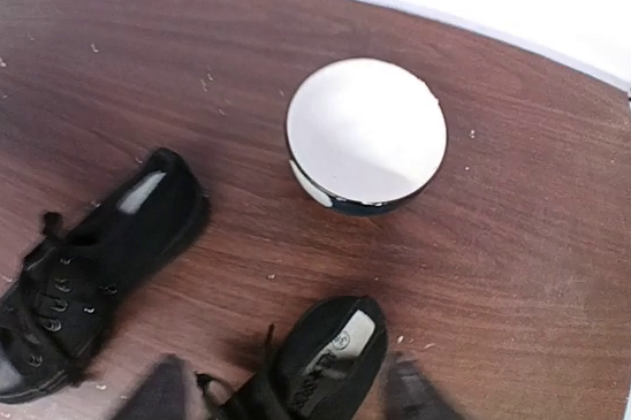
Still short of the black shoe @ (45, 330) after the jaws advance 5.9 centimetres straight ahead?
Yep
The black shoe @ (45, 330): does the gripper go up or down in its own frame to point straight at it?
Move the gripper down.
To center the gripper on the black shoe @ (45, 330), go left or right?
Left, as far as I can tell.
